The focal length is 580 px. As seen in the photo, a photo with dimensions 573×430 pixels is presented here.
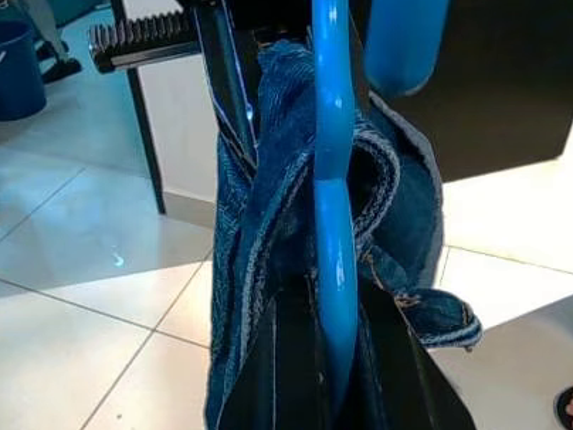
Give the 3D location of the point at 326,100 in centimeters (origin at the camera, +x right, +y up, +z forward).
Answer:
(0.6, 1.6, 8.3)

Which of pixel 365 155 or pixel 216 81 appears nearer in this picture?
pixel 365 155

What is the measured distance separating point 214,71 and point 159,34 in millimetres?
48

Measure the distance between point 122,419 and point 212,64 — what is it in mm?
958

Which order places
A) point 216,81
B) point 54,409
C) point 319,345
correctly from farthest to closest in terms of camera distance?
1. point 54,409
2. point 216,81
3. point 319,345

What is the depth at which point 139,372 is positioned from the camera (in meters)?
1.038

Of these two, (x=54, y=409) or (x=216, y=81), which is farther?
(x=54, y=409)

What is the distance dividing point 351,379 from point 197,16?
11.7cm

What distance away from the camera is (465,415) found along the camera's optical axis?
7.3 centimetres

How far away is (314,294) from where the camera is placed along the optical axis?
0.086 m

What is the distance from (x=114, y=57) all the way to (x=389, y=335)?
15.8cm

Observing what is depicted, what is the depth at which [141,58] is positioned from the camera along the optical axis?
0.195 m

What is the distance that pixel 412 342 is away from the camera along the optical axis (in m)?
0.079

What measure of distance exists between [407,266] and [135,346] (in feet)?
3.311

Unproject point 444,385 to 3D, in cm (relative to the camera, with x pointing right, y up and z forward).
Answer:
(2.1, -2.2, 7.5)

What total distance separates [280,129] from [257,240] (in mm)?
23

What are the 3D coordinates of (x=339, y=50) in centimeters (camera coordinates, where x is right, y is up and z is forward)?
(0.8, 2.4, 8.3)

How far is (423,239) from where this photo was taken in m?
0.150

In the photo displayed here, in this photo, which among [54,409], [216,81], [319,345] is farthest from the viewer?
[54,409]

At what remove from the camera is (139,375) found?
103.4 centimetres

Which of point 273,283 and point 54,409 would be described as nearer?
point 273,283

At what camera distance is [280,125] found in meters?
0.111

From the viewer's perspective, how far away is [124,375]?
40.56 inches
